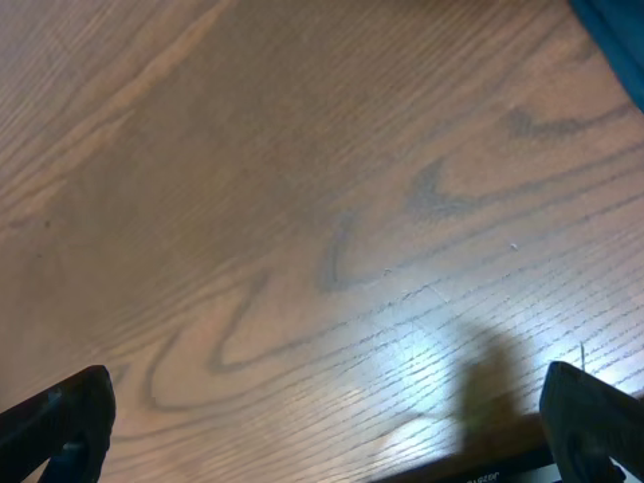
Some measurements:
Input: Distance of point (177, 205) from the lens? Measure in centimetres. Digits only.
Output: 37.6
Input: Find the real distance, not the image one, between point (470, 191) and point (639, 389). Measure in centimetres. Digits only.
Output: 16.5
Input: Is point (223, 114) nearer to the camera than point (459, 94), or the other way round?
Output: point (459, 94)
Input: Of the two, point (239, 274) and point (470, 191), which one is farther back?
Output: point (239, 274)
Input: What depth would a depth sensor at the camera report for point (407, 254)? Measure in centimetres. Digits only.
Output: 31.2
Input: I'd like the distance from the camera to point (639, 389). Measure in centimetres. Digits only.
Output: 27.4
